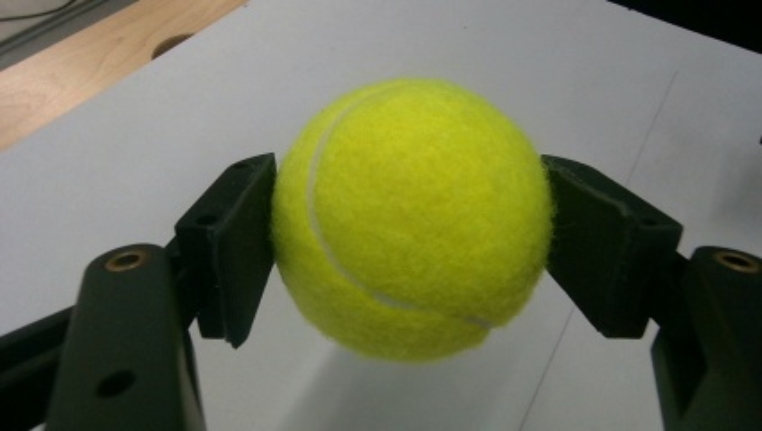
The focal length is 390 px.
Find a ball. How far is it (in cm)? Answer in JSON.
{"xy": [410, 216], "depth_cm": 8.3}
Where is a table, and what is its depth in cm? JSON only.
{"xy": [504, 54], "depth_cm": 28.7}
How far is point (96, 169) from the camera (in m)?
0.214
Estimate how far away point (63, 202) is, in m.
0.203
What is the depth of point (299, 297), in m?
0.095
